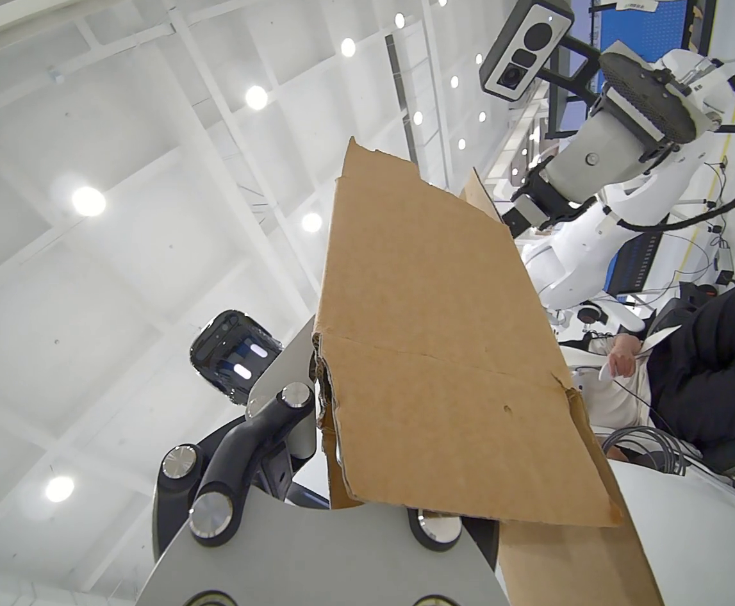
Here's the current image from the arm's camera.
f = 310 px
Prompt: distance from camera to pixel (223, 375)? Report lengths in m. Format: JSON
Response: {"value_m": 0.565}

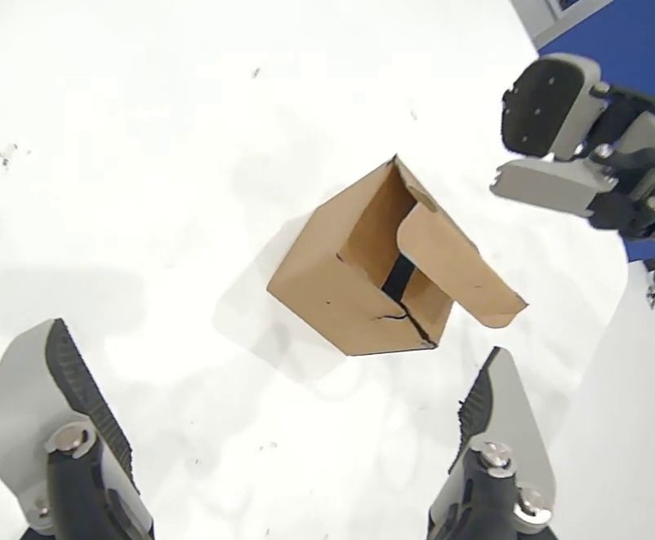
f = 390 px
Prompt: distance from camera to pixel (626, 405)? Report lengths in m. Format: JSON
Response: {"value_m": 2.394}

